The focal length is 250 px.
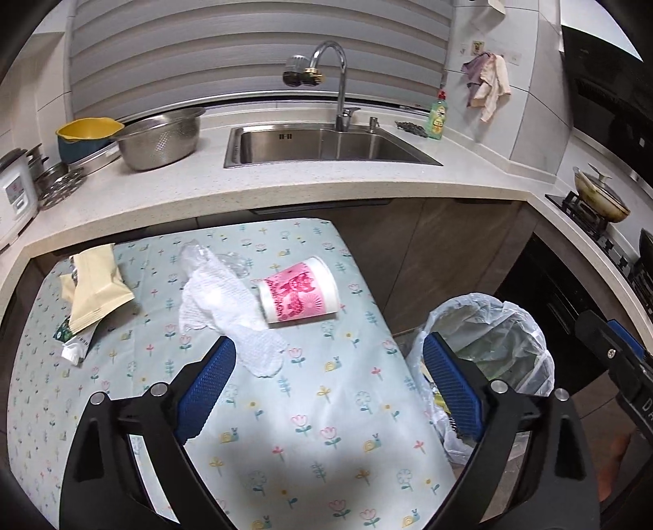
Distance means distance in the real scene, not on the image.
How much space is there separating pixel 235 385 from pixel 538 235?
3.236 ft

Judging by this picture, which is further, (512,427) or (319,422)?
(319,422)

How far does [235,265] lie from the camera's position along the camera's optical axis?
336 millimetres

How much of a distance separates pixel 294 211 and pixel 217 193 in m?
0.149

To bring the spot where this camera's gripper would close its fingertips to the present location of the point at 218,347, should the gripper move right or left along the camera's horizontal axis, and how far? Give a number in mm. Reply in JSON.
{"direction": "left", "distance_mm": 48}

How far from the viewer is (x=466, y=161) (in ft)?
2.375

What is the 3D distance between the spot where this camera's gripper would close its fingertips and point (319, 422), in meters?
0.143

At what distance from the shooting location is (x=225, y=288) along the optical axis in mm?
284

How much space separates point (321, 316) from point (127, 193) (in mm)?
471

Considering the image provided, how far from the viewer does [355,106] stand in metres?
0.890

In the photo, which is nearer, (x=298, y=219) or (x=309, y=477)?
(x=309, y=477)

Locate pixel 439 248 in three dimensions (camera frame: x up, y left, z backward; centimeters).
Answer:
(5.1, -34.1, -71.1)

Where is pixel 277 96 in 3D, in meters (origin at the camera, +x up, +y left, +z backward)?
(0.649, 0.195, -0.801)

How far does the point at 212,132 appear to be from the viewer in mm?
711

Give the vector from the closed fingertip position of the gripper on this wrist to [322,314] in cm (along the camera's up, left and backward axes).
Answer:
(-2.7, 0.6, -17.7)

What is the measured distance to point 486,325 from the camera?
0.339m

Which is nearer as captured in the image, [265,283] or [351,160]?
[265,283]

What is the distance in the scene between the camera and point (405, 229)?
1.993 ft

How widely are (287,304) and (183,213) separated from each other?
27.7 centimetres

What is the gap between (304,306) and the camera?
0.275 metres

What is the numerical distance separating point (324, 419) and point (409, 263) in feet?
1.898

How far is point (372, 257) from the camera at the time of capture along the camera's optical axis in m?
0.644

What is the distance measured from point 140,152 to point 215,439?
0.596 metres

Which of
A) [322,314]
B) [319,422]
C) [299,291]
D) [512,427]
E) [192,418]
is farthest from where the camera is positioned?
[322,314]

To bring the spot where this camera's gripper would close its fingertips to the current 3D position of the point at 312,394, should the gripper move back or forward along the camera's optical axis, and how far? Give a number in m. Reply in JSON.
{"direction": "forward", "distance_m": 0.102}

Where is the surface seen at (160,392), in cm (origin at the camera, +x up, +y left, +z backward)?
(-4.4, 5.7, -6.4)

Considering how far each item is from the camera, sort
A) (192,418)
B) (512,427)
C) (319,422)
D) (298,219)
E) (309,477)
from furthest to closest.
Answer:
1. (298,219)
2. (319,422)
3. (309,477)
4. (192,418)
5. (512,427)
